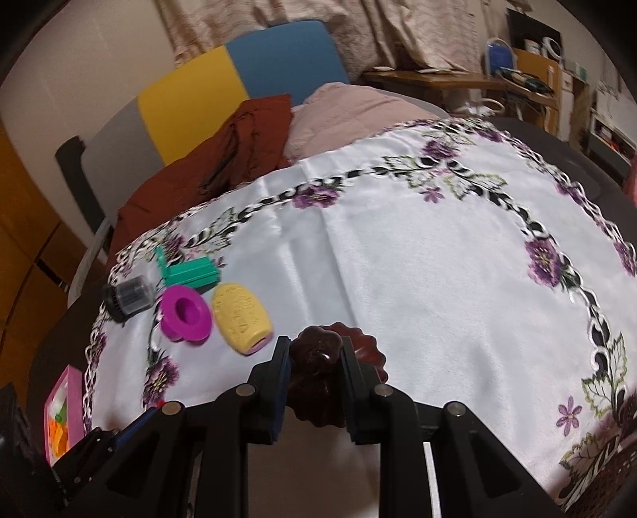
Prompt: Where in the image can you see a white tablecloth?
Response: [398, 258]

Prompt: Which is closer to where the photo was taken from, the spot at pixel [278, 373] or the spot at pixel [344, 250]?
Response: the spot at pixel [278, 373]

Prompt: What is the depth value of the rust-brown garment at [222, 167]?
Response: 57.8 cm

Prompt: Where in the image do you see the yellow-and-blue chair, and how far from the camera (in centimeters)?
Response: [247, 75], 60.8 cm

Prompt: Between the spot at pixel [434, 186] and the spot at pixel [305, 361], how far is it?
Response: 26.2 cm

